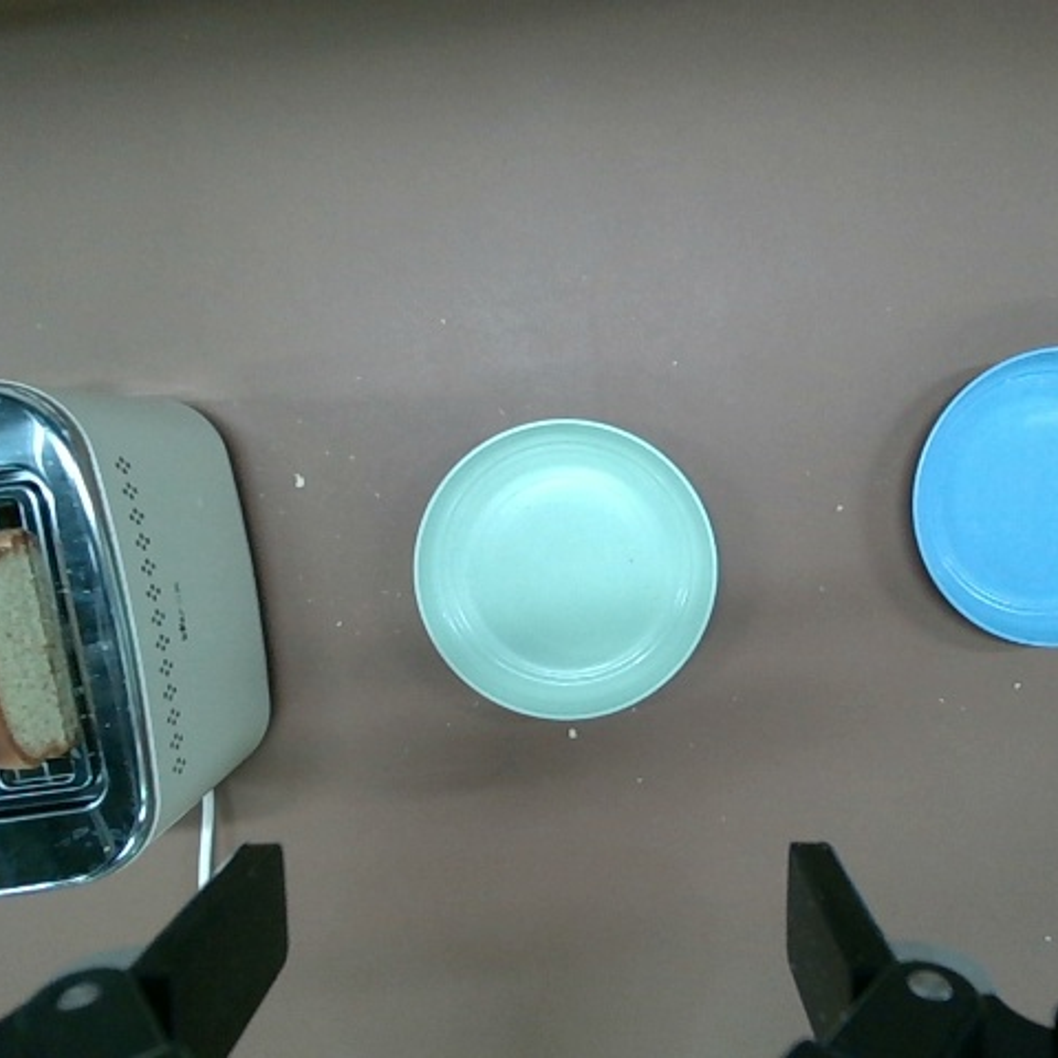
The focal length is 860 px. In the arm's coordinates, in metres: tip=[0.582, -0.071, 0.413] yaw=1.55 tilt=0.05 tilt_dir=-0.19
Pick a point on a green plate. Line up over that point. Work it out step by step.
Green plate: at (565, 549)
Where the gripper would land: (583, 549)
Error right in the picture ≈ -0.012 m
Error up in the picture ≈ 0.000 m
Picture right, in the arm's axes = (cos(yaw), sin(yaw)) = (cos(1.55), sin(1.55)) = (0.021, 1.000)
Picture up, in the arm's axes = (-sin(yaw), cos(yaw)) = (-1.000, 0.021)
Move = error right * picture right + error up * picture up = -0.012 * (0.021, 1.000) + 0.000 * (-1.000, 0.021) = (0.000, -0.012) m
Goal = tip + move = (0.582, -0.071) + (0.000, -0.012) = (0.582, -0.083) m
Length of the move = sqrt(0.000^2 + (-0.012)^2) = 0.012 m
Lined up before the move (within 0.02 m)? 0.012 < 0.02, so yes
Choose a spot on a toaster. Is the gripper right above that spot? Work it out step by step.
Toaster: at (124, 490)
Where the gripper would land: (583, 549)
Error right in the picture ≈ -0.226 m
Error up in the picture ≈ 0.055 m
Picture right, in the arm's axes = (cos(yaw), sin(yaw)) = (cos(1.55), sin(1.55)) = (0.021, 1.000)
Picture up, in the arm's axes = (-sin(yaw), cos(yaw)) = (-1.000, 0.021)
Move = error right * picture right + error up * picture up = -0.226 * (0.021, 1.000) + 0.055 * (-1.000, 0.021) = (-0.060, -0.225) m
Goal = tip + move = (0.582, -0.071) + (-0.060, -0.225) = (0.522, -0.296) m
Length of the move = sqrt((-0.060)^2 + (-0.225)^2) = 0.233 m
Lined up (within 0.02 m)? 0.233 >= 0.02, so no
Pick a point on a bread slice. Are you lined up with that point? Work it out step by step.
Bread slice: at (1, 651)
Where the gripper would land: (583, 549)
Error right in the picture ≈ -0.251 m
Error up in the picture ≈ -0.009 m
Picture right, in the arm's axes = (cos(yaw), sin(yaw)) = (cos(1.55), sin(1.55)) = (0.021, 1.000)
Picture up, in the arm's axes = (-sin(yaw), cos(yaw)) = (-1.000, 0.021)
Move = error right * picture right + error up * picture up = -0.251 * (0.021, 1.000) + (-0.009) * (-1.000, 0.021) = (0.004, -0.251) m
Goal = tip + move = (0.582, -0.071) + (0.004, -0.251) = (0.586, -0.322) m
Length of the move = sqrt(0.004^2 + (-0.251)^2) = 0.251 m
Lined up (within 0.02 m)? 0.251 >= 0.02, so no
